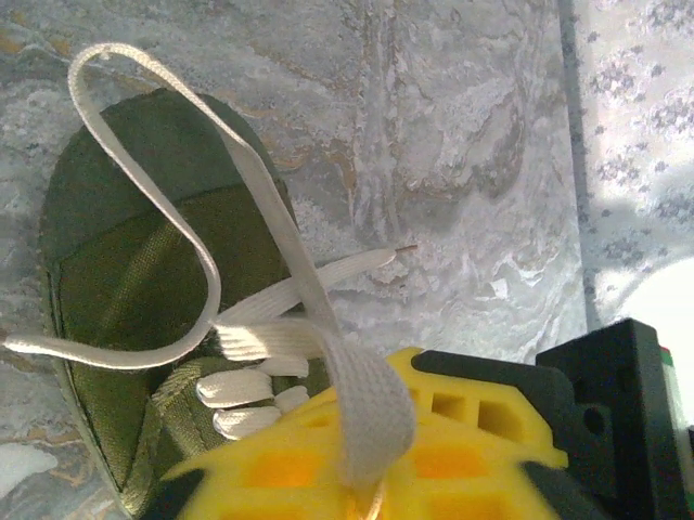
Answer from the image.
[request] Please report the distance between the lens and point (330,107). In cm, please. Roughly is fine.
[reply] 24 cm.
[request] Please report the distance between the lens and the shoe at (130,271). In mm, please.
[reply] 134 mm.
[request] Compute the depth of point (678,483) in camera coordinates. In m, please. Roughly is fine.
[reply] 0.10 m.
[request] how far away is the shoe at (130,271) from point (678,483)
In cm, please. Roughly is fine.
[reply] 16 cm.
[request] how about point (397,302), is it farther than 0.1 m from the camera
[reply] Yes.
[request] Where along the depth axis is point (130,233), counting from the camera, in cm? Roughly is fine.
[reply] 13 cm.
